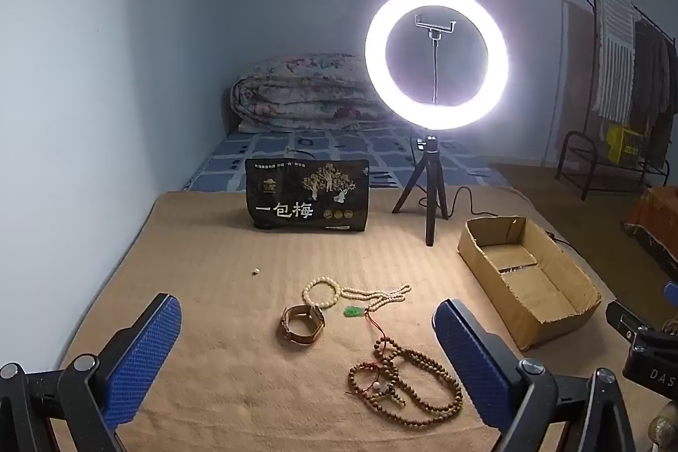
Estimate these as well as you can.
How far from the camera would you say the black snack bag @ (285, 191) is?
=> Roughly 59.0 cm.
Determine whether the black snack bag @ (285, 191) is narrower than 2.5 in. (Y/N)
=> N.
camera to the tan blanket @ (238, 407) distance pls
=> Roughly 29.6 cm.
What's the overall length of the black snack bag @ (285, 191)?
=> Roughly 23.5 cm.
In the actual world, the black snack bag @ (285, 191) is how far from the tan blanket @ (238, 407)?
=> Roughly 39.5 cm.
